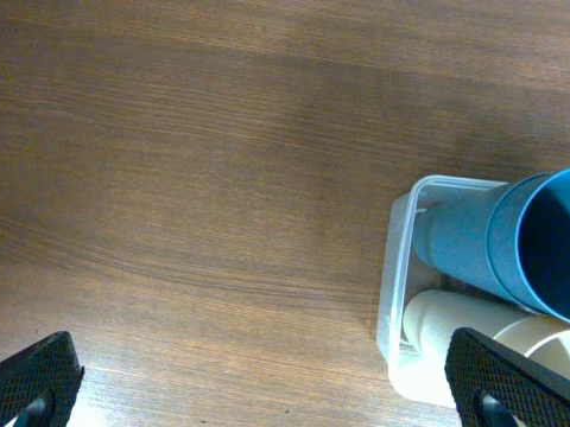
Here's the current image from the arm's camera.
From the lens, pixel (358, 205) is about 42.2 centimetres away.
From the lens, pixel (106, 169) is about 42.2 centimetres away.
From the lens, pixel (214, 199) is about 42.1 centimetres away.
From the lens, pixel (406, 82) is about 43.0 centimetres away.
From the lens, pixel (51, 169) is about 42.2 centimetres away.
